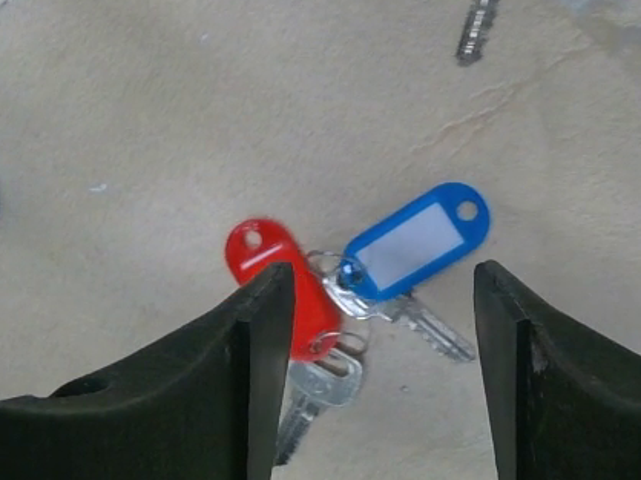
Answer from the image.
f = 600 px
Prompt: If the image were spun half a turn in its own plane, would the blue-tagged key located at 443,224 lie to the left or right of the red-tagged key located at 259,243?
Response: left

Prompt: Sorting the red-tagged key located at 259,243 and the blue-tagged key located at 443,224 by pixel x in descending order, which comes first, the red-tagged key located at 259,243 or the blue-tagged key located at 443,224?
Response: the blue-tagged key

